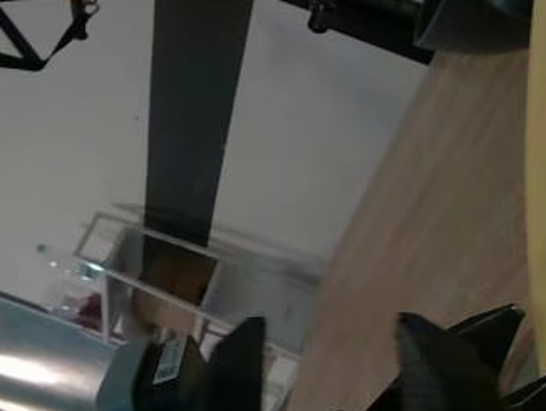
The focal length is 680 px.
Give the depth of the wooden table at [427, 223] relative to the camera.
~49 cm
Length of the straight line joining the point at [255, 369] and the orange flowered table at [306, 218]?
not in view
